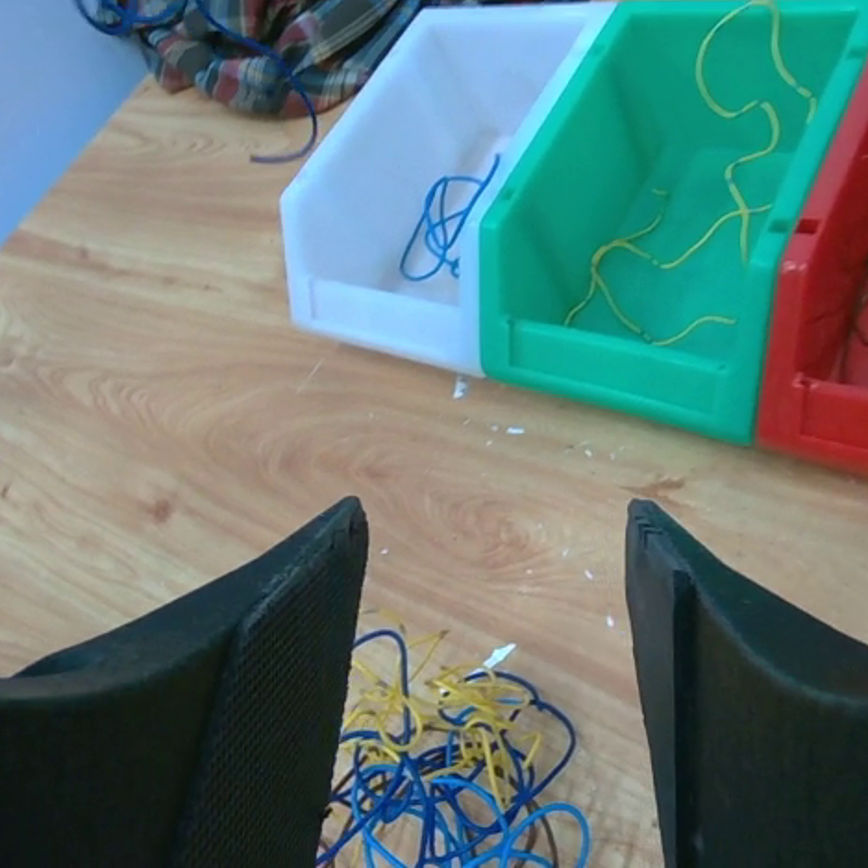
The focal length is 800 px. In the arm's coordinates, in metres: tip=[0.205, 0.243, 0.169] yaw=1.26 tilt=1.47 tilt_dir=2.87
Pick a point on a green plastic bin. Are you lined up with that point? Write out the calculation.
Green plastic bin: at (632, 150)
Going straight down, the gripper lands at: (673, 724)
Gap right in the picture ≈ 0.013 m, after correcting for the viewing angle (in raw pixels, the point is left of the landing spot)
Gap up in the picture ≈ 0.261 m
Picture right, in the arm's axes = (cos(yaw), sin(yaw)) = (cos(1.26), sin(1.26)) = (0.306, 0.952)
Picture up, in the arm's axes = (-sin(yaw), cos(yaw)) = (-0.952, 0.306)
Move = gap right * picture right + gap up * picture up = 0.013 * (0.306, 0.952) + 0.261 * (-0.952, 0.306) = (-0.244, 0.092) m
Target = tip + move = (0.205, 0.243) + (-0.244, 0.092) = (-0.039, 0.335) m
Length of the move = sqrt((-0.244)^2 + 0.092^2) = 0.261 m
Lined up (within 0.02 m)? 0.261 >= 0.02, so no
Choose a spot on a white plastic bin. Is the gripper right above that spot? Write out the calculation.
White plastic bin: at (452, 104)
Going straight down, the gripper lands at: (673, 724)
Gap right in the picture ≈ -0.083 m
Gap up in the picture ≈ 0.333 m
Picture right, in the arm's axes = (cos(yaw), sin(yaw)) = (cos(1.26), sin(1.26)) = (0.306, 0.952)
Picture up, in the arm's axes = (-sin(yaw), cos(yaw)) = (-0.952, 0.306)
Move = gap right * picture right + gap up * picture up = -0.083 * (0.306, 0.952) + 0.333 * (-0.952, 0.306) = (-0.342, 0.023) m
Target = tip + move = (0.205, 0.243) + (-0.342, 0.023) = (-0.137, 0.266) m
Length of the move = sqrt((-0.342)^2 + 0.023^2) = 0.343 m
Lined up (within 0.02 m)? 0.343 >= 0.02, so no
